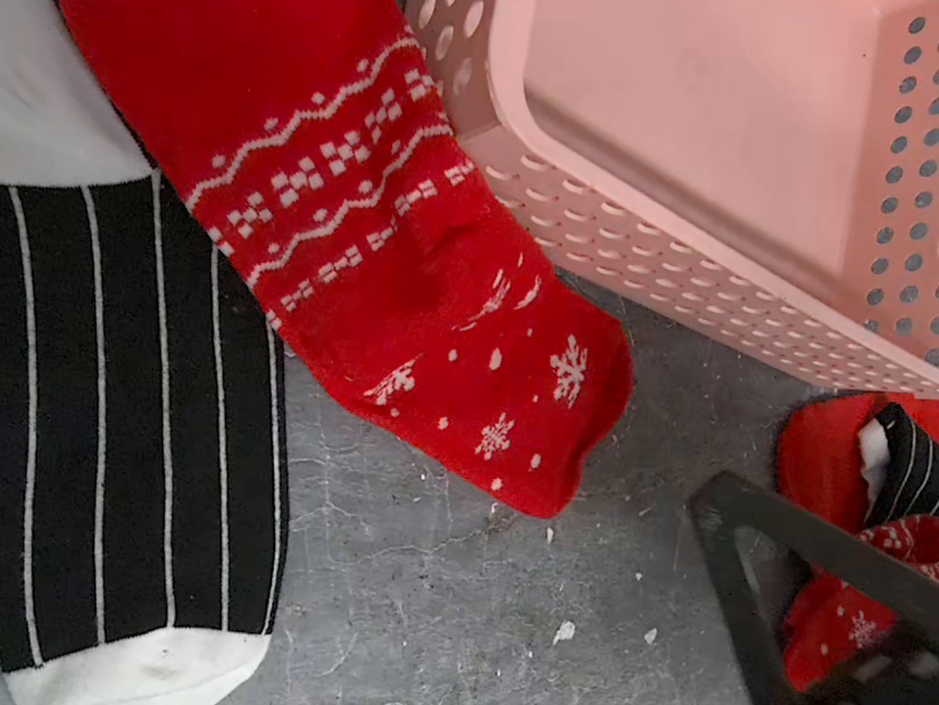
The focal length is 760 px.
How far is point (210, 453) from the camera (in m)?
0.215
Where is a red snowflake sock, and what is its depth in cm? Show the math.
Location: (231, 13)
Edges: (231, 260), (446, 117)
Span in pixels = sqrt((446 - 231)^2 + (260 - 117)^2) = 258 px
True span: about 6.9 cm
Distance from the camera = focal length * true span / span in pixels = 760 * 6.9 / 258 = 20.3 cm
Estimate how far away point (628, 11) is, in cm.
29.9
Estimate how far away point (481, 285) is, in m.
0.227
